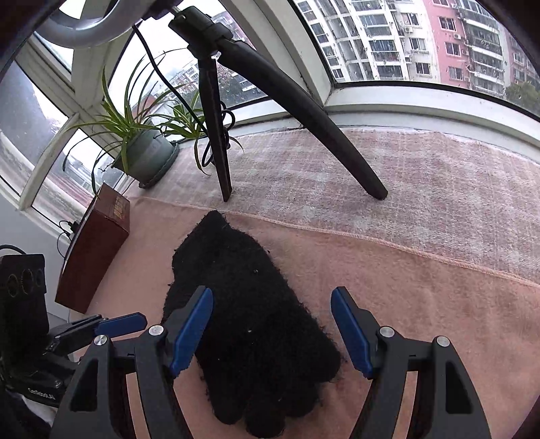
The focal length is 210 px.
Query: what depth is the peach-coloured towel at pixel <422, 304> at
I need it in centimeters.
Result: The camera is 9.9 centimeters from the peach-coloured towel at pixel <422, 304>.
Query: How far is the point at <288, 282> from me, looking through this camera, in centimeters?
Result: I'd say 15.5 centimeters.
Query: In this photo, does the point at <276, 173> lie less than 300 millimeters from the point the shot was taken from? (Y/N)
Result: Y
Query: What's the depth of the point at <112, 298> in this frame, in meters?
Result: That's 0.295 meters.
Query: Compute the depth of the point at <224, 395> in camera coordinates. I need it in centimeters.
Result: Its depth is about 11.4 centimeters.
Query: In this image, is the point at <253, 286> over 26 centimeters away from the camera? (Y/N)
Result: N
